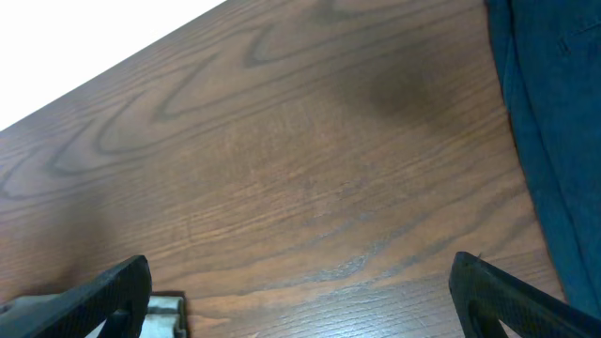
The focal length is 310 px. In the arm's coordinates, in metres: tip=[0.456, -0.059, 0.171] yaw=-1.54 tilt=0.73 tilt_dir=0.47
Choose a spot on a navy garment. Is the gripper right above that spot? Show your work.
Navy garment: pixel (546, 32)
Going straight down, the gripper lands at: (372, 252)
Gap right in the picture: about 0.141 m
Gap up in the picture: about 0.168 m
Picture right, in the arm's axes = (cos(yaw), sin(yaw)) = (cos(-1.54), sin(-1.54)) = (0.031, -1.000)
Picture up, in the arm's axes = (-sin(yaw), cos(yaw)) = (1.000, 0.031)
Move = gap right * picture right + gap up * picture up = 0.141 * (0.031, -1.000) + 0.168 * (1.000, 0.031) = (0.172, -0.136) m
Goal = tip + move = (0.456, -0.059) + (0.172, -0.136) = (0.628, -0.195) m
Length of the move = sqrt(0.172^2 + (-0.136)^2) = 0.219 m
Lined up (within 0.02 m)? 0.219 >= 0.02, so no
